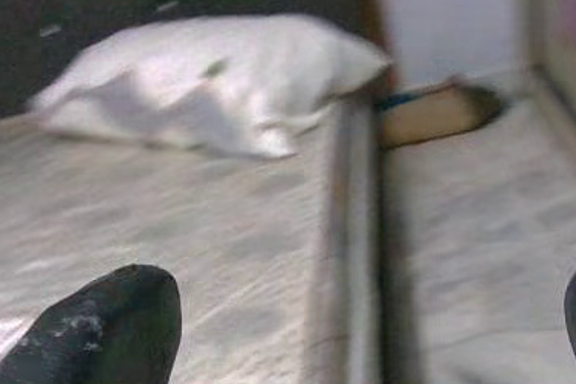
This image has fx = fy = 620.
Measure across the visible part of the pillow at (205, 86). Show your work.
Physical size ≈ 61.3 cm
Endpoints: (49, 86), (362, 86)
Size in pixels = 362 − 49 = 313 px
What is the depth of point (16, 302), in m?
0.782
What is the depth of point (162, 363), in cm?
9.8
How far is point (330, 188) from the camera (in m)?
0.831
